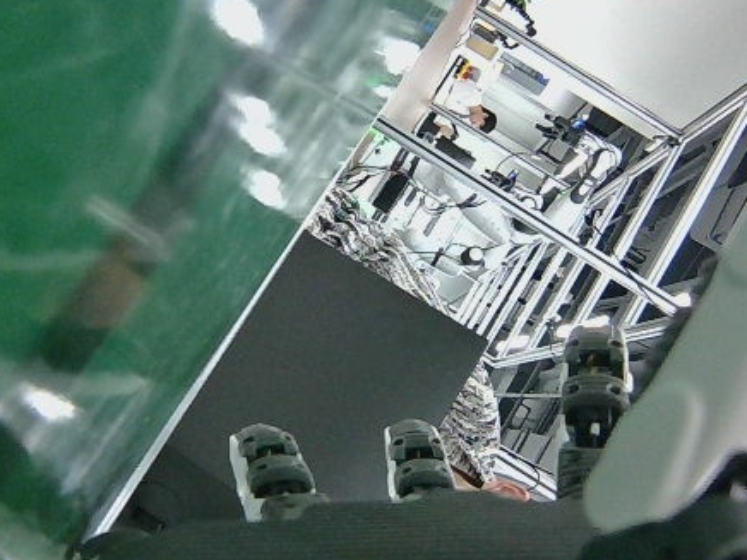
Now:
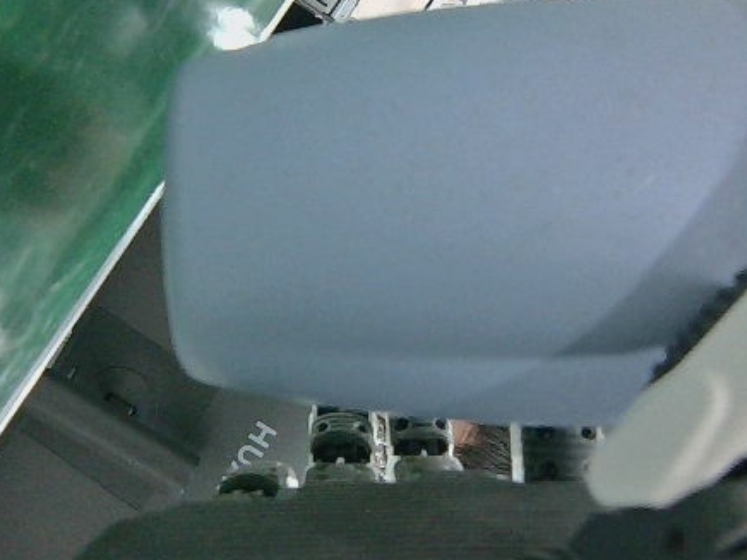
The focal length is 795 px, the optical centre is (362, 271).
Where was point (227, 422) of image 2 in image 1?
hidden
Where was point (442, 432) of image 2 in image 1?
out of view
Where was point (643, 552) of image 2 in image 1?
on the gripper
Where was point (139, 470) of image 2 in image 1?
out of view
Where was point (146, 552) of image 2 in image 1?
on the gripper
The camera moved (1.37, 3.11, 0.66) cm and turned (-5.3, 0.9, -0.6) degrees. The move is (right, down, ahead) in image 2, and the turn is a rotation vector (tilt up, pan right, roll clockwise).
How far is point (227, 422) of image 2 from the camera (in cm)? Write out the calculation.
Same point in image 1: hidden, so can't triangulate
Depth ≈ 62.8 cm
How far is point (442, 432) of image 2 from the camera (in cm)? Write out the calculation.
Same point in image 1: out of view, so can't triangulate
Depth ≈ 20.0 cm
